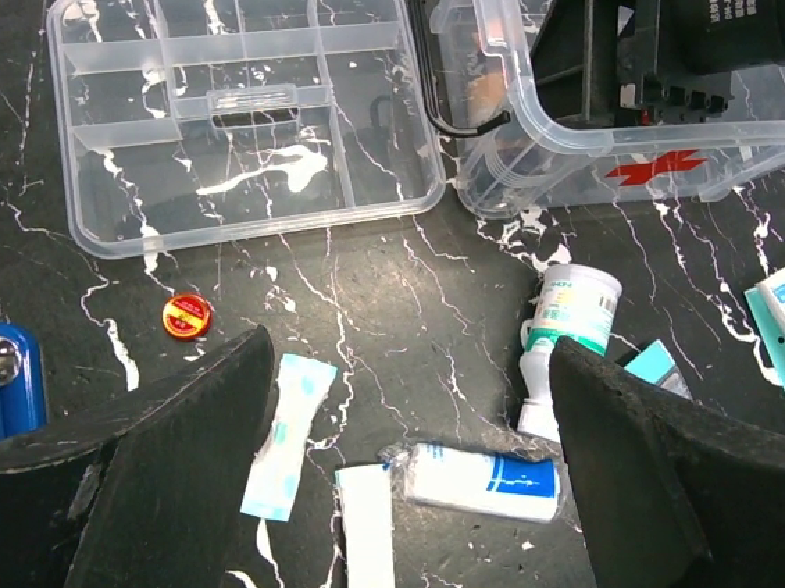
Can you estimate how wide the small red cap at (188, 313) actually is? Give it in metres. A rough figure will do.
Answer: Roughly 0.03 meters
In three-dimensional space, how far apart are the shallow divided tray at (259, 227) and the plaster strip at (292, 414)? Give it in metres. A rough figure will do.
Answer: Roughly 0.10 meters
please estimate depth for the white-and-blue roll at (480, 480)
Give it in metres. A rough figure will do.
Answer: Roughly 0.29 meters
